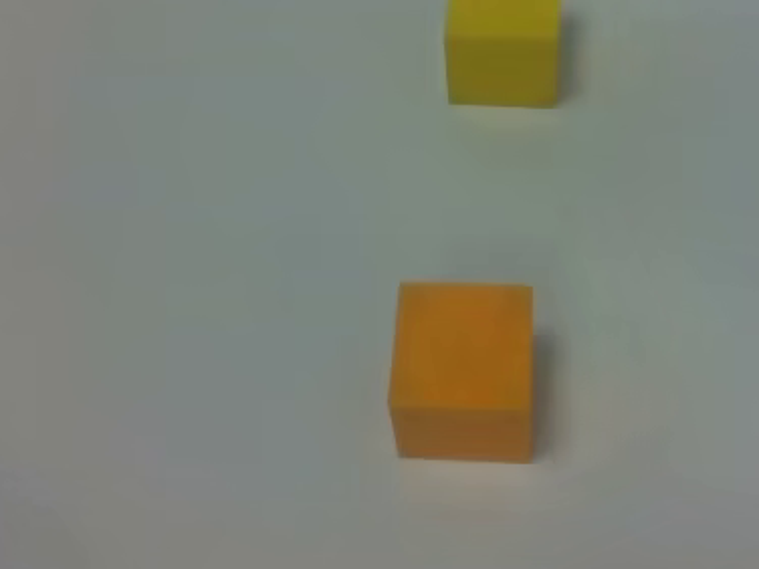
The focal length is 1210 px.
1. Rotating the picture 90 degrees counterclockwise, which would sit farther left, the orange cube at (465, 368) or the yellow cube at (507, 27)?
the yellow cube
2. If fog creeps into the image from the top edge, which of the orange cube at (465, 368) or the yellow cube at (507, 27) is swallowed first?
the yellow cube
